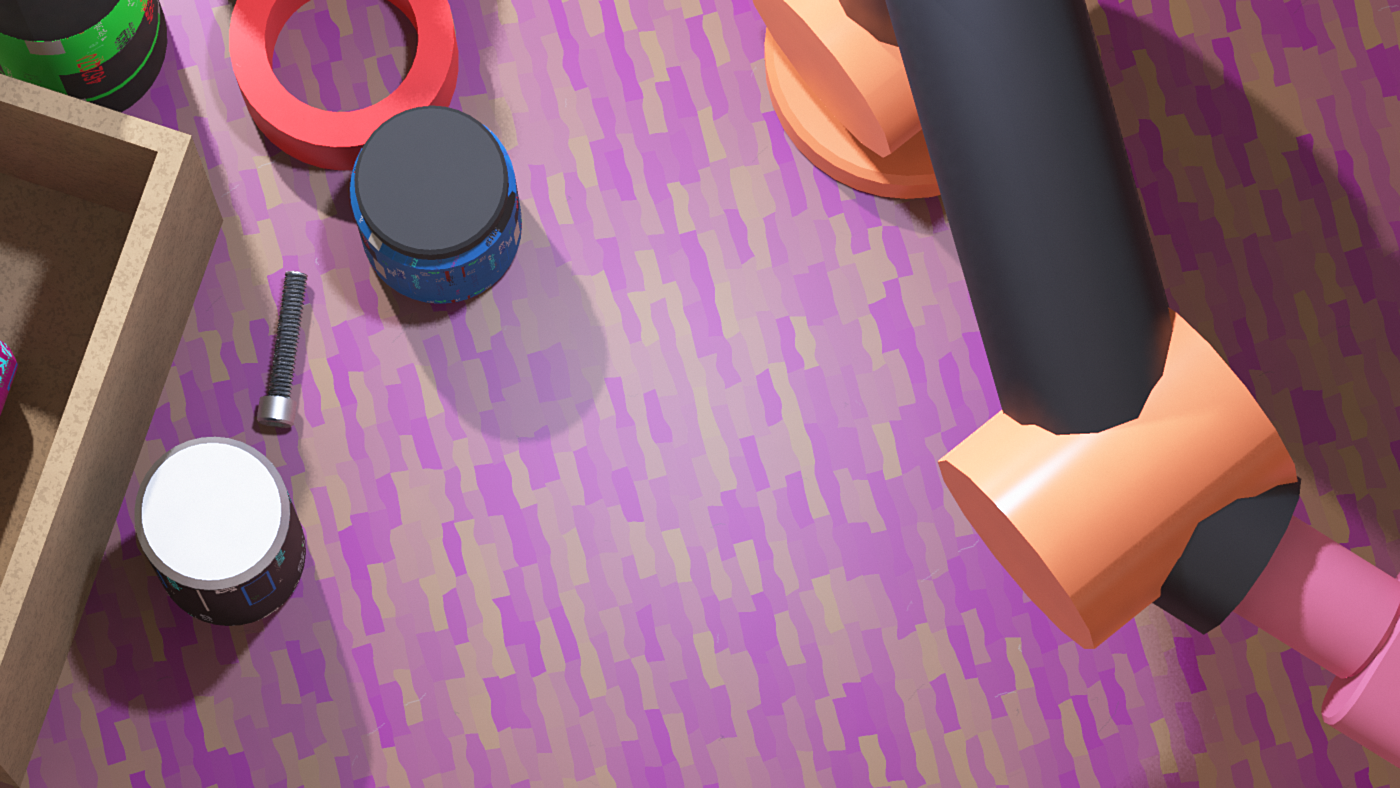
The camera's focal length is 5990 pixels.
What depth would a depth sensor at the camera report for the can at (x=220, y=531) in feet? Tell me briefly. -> Approximately 9.3 ft.
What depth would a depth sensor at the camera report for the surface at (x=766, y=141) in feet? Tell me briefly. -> Approximately 9.8 ft.
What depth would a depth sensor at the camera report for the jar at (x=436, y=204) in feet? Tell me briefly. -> Approximately 9.4 ft.
